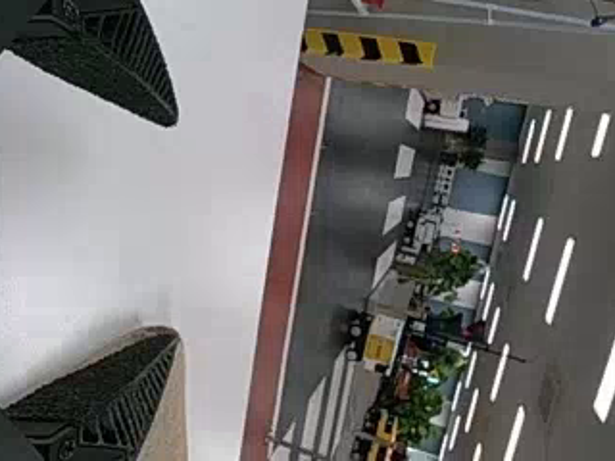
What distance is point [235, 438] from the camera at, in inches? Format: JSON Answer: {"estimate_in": 24.5}
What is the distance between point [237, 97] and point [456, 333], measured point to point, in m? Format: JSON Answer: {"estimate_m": 6.625}
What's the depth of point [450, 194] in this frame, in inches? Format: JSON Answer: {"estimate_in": 540.1}
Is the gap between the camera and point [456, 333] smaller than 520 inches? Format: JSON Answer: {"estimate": true}
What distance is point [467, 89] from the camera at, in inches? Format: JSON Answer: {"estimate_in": 89.7}
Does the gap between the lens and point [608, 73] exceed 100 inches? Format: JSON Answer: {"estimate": false}
